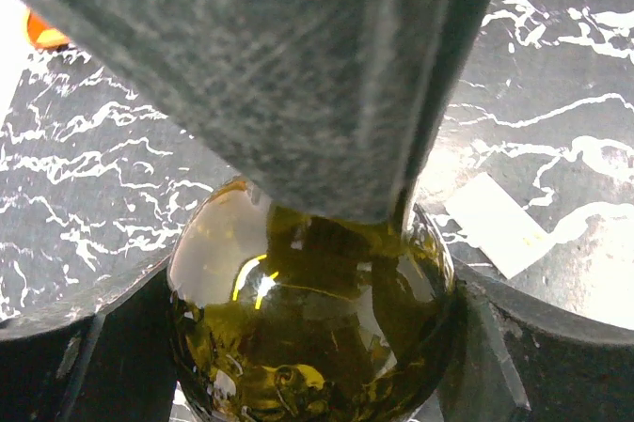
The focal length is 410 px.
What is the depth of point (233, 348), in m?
0.076
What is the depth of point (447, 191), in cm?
26.1
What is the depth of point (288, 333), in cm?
7.3
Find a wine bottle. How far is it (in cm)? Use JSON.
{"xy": [311, 319], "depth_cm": 7.2}
